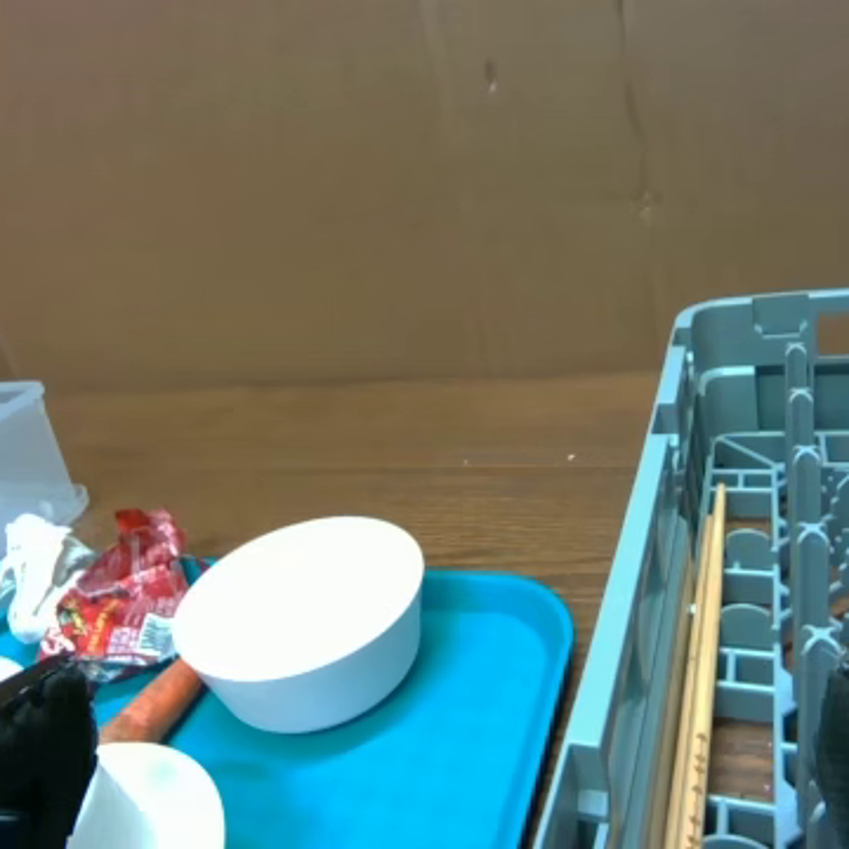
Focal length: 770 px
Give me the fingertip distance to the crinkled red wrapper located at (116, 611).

37.8 cm.

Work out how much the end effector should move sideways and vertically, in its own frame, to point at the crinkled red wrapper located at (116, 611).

18.6 cm left / 19.7 cm down.

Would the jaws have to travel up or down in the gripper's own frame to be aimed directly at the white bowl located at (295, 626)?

Down.

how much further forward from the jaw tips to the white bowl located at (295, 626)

24.0 cm.

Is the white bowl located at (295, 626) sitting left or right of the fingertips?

Left.

